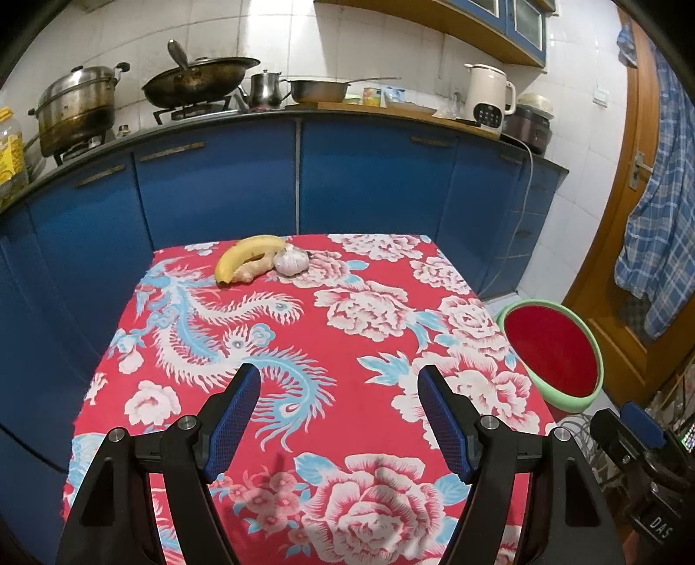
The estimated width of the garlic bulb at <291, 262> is 5.2 cm.
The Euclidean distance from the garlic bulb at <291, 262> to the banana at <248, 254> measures 8.6 cm.
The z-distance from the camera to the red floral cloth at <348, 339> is 31.8 cm.
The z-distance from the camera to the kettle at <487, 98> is 66.8 cm.
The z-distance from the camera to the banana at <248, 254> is 42.0 cm.
